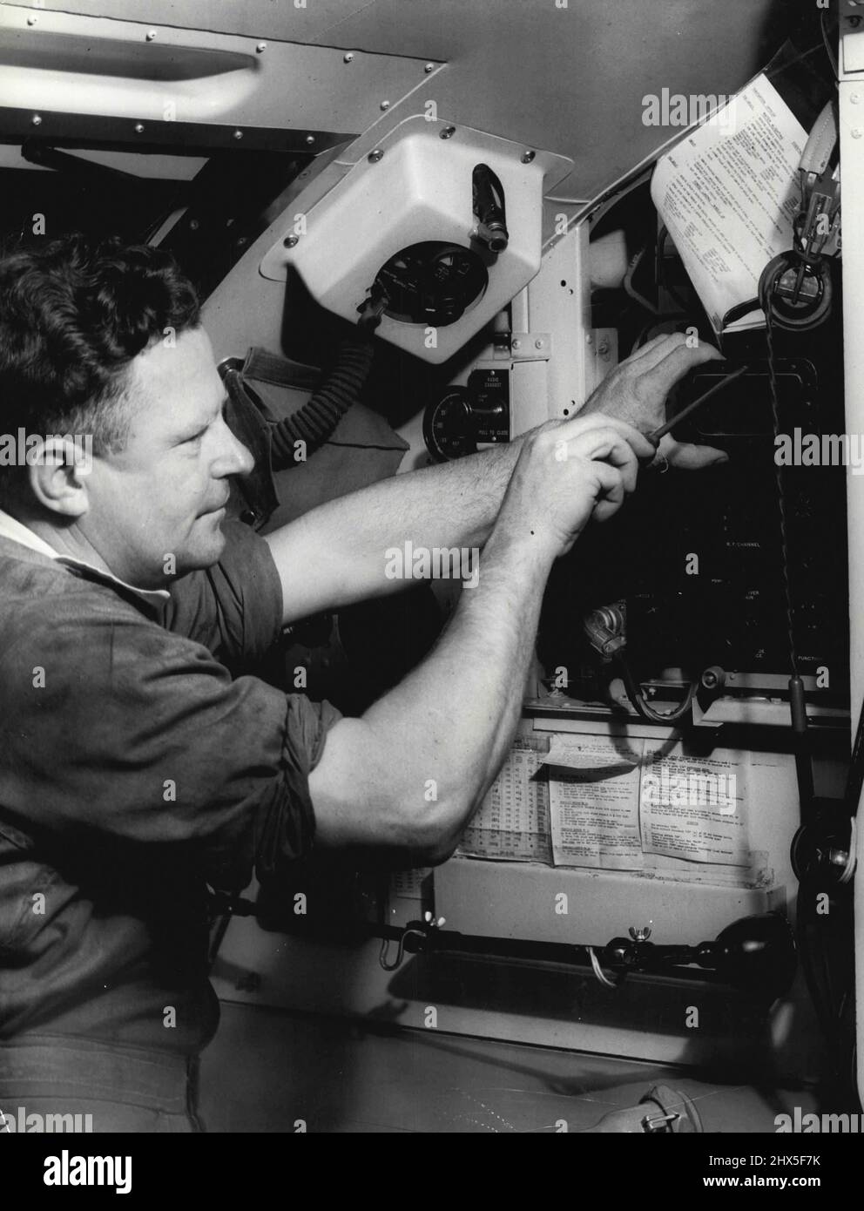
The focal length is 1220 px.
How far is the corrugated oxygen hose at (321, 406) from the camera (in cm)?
209.4
